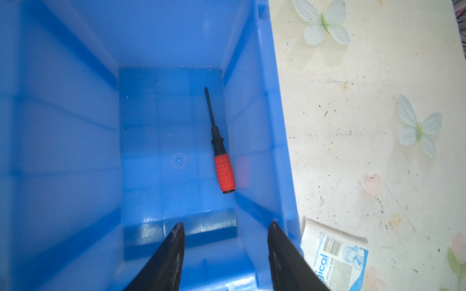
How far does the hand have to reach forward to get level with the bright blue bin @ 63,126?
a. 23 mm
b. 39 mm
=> b.
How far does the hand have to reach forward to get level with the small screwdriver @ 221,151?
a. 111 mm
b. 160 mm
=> a.
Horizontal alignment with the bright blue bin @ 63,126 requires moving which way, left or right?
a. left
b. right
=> a.
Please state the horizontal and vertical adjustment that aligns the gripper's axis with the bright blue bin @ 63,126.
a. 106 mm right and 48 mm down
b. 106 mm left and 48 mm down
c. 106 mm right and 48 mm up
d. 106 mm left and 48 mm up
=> d.
